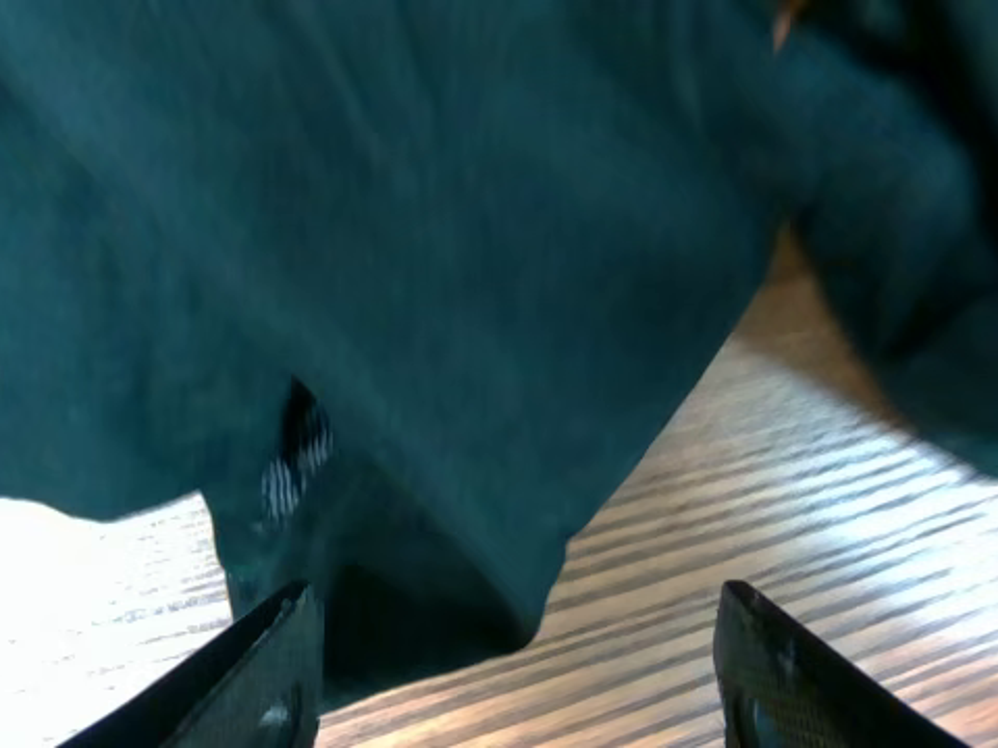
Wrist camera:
the dark cloth at (421, 208) distance (gripper tips) ... 9 cm.
